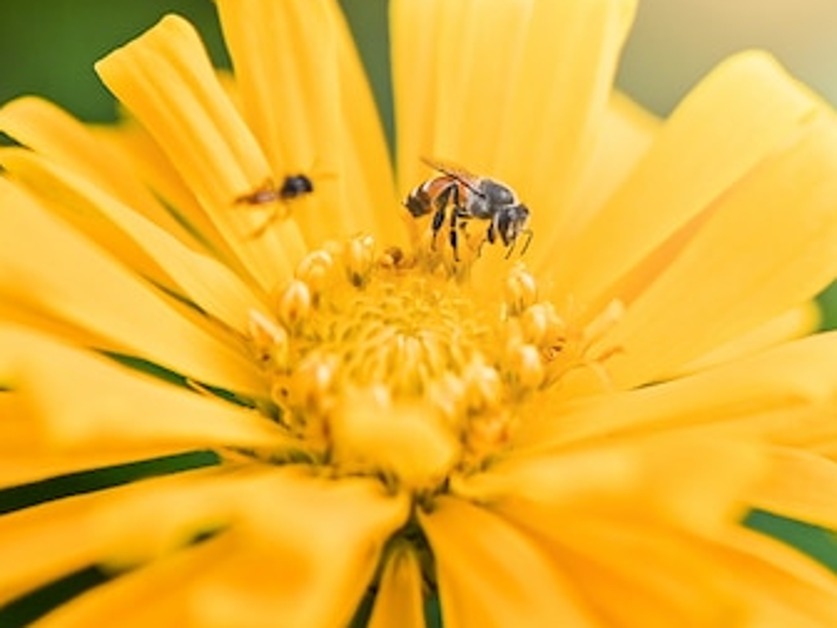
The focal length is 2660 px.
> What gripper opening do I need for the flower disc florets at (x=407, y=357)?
2.3 centimetres
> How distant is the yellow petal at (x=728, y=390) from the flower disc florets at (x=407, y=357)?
2.8 centimetres
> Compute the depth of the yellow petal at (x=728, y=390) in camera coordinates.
17.0 centimetres
